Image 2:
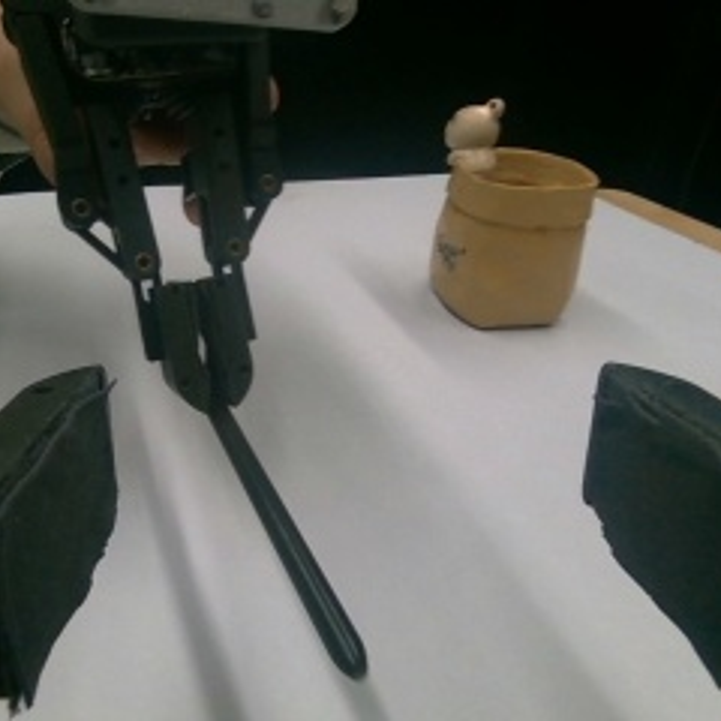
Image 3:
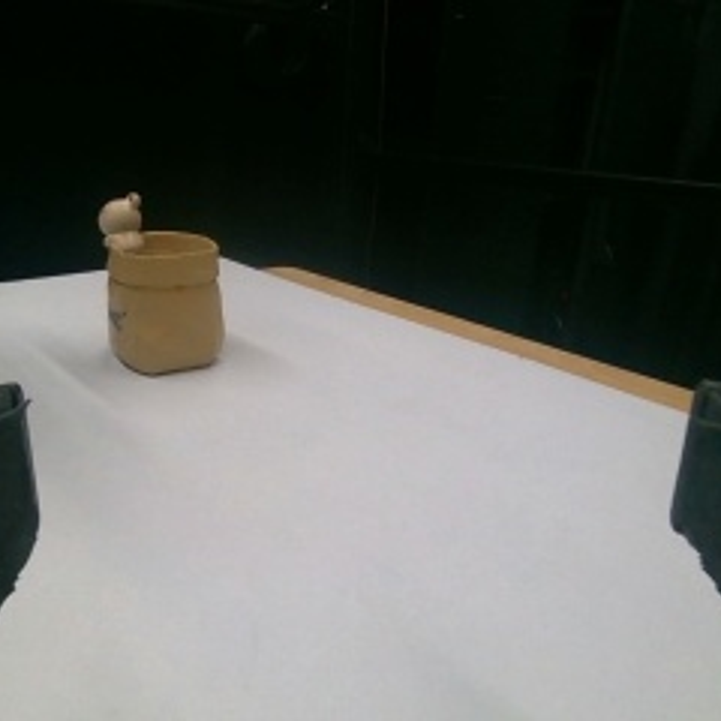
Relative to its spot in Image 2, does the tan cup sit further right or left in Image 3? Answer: left
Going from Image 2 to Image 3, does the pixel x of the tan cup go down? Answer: yes
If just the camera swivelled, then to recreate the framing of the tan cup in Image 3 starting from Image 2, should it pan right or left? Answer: right
